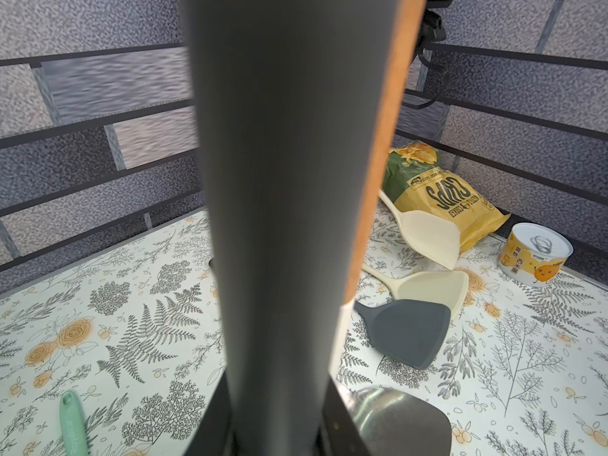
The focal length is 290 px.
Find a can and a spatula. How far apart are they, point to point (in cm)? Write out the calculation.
Can: pixel (533, 256), depth ~ 44.0 cm
Spatula: pixel (429, 232), depth ~ 46.4 cm
Difference across the image ~ 14.8 cm
Depth difference = 46.4 - 44.0 = 2.4 cm
Total distance = sqrt(difference across the image**2 + depth difference**2) = sqrt(14.8**2 + 2.4**2) = 15.0 cm
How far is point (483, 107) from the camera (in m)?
0.569
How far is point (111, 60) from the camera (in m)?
0.455
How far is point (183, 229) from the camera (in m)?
0.574
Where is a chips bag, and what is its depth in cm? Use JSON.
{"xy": [420, 187], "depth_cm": 55.1}
